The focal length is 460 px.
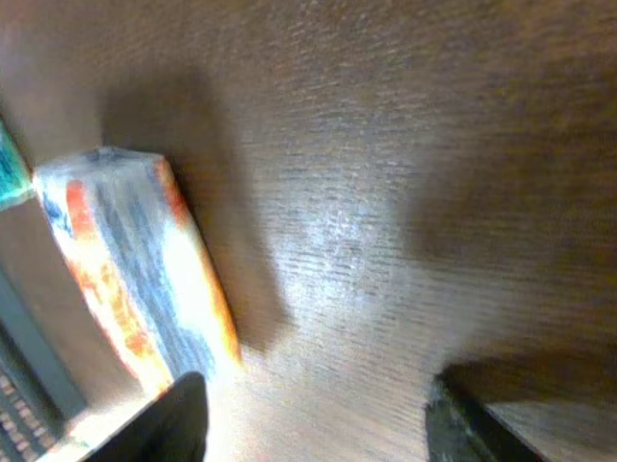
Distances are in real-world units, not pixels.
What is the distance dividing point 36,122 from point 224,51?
0.455 ft

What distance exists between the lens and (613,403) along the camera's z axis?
7.0 centimetres

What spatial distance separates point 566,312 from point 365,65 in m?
0.049

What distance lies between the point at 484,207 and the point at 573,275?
0.016 meters

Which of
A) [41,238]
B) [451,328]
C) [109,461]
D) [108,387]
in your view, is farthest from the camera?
[108,387]

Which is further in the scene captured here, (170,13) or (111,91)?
(111,91)

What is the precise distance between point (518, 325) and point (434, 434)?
0.029 metres

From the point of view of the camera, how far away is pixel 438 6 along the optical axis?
60mm

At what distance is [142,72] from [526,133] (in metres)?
0.096

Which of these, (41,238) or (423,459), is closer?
(423,459)

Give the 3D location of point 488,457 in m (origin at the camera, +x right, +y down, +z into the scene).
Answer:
(0.025, 0.031, 0.062)

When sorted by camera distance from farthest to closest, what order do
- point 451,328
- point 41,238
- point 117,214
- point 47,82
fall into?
point 41,238, point 47,82, point 117,214, point 451,328

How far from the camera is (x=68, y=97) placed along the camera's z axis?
6.15 inches

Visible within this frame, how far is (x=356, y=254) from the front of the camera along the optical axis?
0.095 meters

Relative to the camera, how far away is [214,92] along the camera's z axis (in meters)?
0.101

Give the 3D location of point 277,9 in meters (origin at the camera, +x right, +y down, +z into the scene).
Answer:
(-0.005, -0.038, 0.078)

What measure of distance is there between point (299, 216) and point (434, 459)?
5.6 centimetres

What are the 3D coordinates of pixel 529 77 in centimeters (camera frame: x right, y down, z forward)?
(2.8, -1.9, 5.6)

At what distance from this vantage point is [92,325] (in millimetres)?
313

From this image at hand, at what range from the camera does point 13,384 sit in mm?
515

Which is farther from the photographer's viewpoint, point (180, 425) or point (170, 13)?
point (170, 13)

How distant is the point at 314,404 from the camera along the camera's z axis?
0.465 feet

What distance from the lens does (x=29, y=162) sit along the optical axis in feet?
0.739
